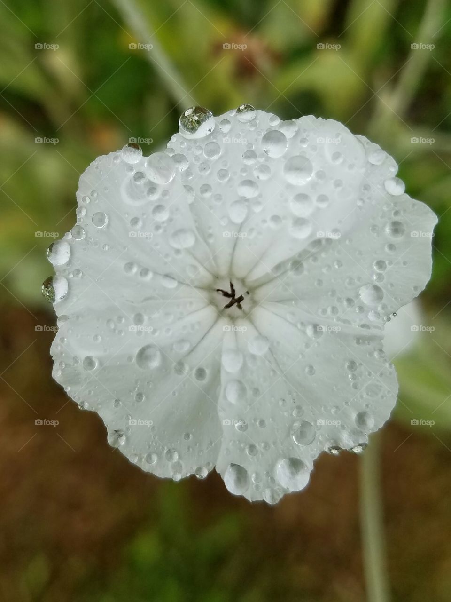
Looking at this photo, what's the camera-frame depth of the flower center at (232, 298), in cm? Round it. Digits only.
6

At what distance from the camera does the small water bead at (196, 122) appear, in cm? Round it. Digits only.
6

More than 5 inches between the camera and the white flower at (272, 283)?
No.

